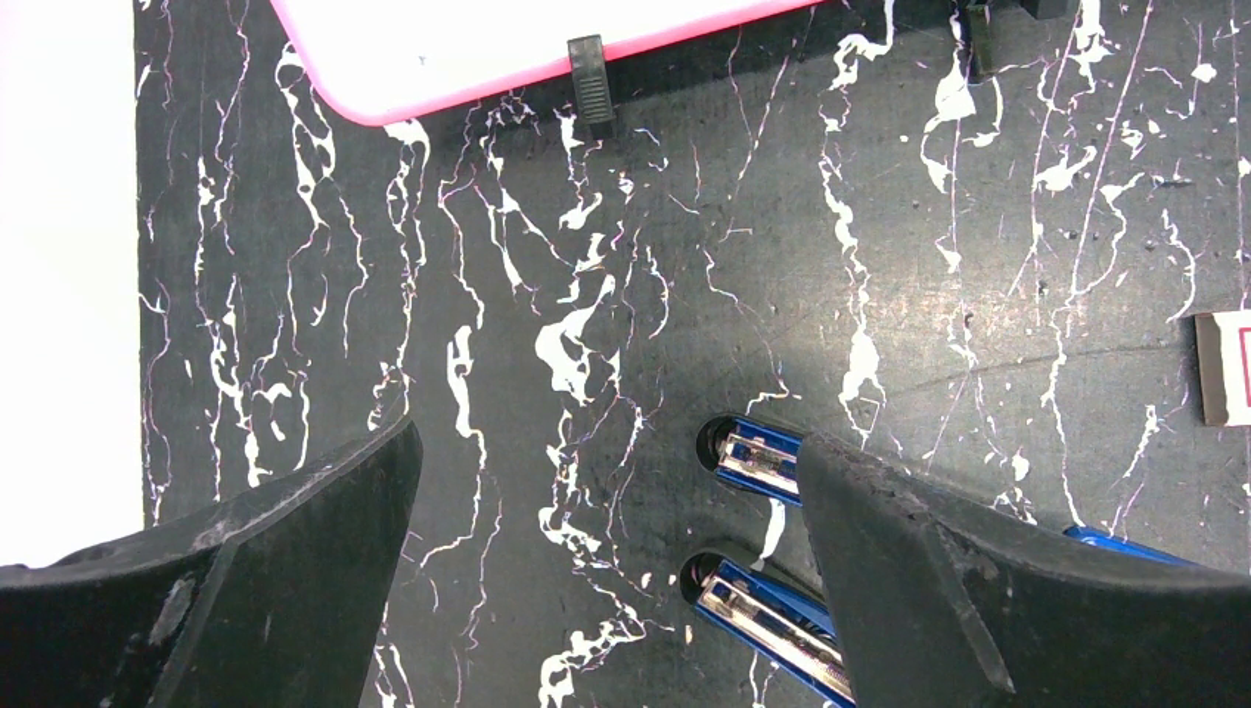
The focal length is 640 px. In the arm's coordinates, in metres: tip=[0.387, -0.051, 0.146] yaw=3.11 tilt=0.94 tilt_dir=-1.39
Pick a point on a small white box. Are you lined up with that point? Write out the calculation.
Small white box: at (1222, 328)
Going straight down, the gripper lands at: (688, 412)
Offset right in the image: about 0.183 m
Offset up in the image: about 0.032 m
Image right, in the arm's axes = (cos(yaw), sin(yaw)) = (cos(3.11), sin(3.11)) = (-1.000, 0.032)
Image up, in the arm's axes = (-sin(yaw), cos(yaw)) = (-0.032, -1.000)
Move = offset right * image right + offset up * image up = 0.183 * (-1.000, 0.032) + 0.032 * (-0.032, -1.000) = (-0.184, -0.026) m
Goal = tip + move = (0.387, -0.051) + (-0.184, -0.026) = (0.203, -0.077) m
Length of the move = sqrt((-0.184)^2 + (-0.026)^2) = 0.186 m
Lined up (within 0.02 m)? 0.186 >= 0.02, so no
